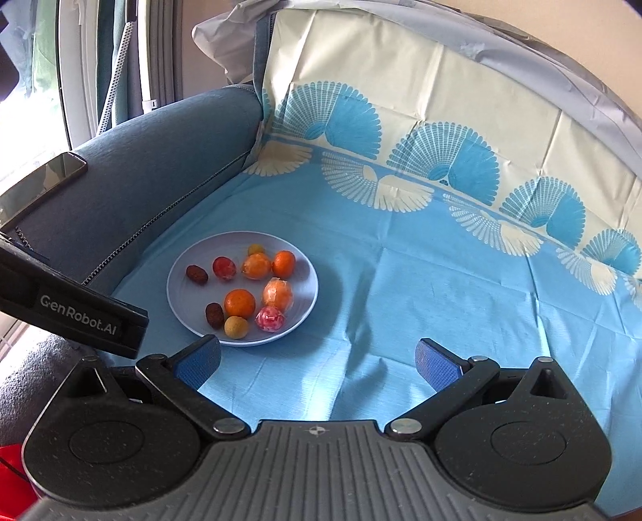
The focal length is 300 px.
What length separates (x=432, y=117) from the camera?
0.567 metres

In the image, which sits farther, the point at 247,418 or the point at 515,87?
the point at 515,87

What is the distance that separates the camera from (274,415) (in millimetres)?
275

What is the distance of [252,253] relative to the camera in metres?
0.421

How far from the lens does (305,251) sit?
46.4 cm

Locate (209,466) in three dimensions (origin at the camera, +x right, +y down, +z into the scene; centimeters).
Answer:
(-2.0, 3.6, 4.3)

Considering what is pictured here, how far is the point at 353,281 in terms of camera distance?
0.428 m

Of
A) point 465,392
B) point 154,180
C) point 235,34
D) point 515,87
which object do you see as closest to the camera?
point 465,392

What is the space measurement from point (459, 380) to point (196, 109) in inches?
23.96

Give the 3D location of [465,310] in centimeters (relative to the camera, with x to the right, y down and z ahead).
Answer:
(22.0, 6.3, 41.3)

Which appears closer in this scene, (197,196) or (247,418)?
(247,418)

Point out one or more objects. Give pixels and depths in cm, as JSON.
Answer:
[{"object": "patterned cloth", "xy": [441, 280], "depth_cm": 45.4}, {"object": "pale blue plate", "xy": [178, 294], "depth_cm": 34.6}]

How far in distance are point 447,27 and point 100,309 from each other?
713 millimetres

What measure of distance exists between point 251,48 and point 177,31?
0.425 m

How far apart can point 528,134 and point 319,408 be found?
27.26 inches

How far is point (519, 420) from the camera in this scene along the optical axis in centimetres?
5.1

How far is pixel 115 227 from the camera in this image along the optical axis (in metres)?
0.336

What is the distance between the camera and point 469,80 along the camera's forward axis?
49.9cm
